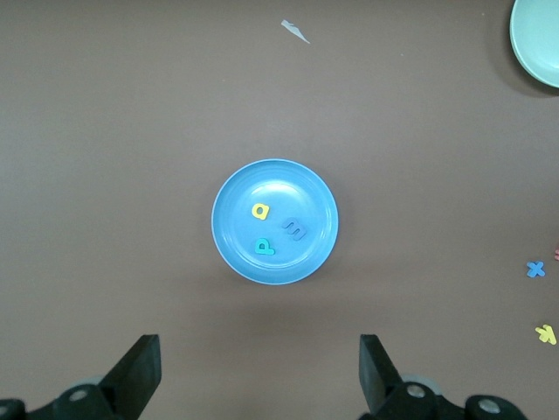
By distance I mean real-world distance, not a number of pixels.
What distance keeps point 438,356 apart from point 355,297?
0.568 ft

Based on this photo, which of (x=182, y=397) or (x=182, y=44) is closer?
(x=182, y=44)

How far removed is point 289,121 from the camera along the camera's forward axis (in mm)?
545

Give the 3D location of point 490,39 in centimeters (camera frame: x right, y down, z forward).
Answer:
(32.8, -27.4, 52.9)

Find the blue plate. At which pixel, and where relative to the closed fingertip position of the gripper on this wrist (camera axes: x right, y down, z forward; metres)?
(237, 187), offset (-0.062, -0.104, 0.377)

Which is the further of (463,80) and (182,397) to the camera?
(182,397)

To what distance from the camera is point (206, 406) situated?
22.88 inches

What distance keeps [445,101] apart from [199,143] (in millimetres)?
400

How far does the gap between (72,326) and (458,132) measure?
722mm

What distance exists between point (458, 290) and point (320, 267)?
0.231 metres

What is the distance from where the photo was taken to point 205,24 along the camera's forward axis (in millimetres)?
537

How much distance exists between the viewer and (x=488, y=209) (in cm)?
54.8

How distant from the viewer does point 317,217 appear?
21.47 inches

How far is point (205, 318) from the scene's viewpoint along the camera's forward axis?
0.570 meters

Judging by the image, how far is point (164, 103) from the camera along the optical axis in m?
0.547

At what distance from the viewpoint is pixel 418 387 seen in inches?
4.13

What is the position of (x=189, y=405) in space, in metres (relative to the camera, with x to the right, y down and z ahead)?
(-0.160, 0.332, 0.582)
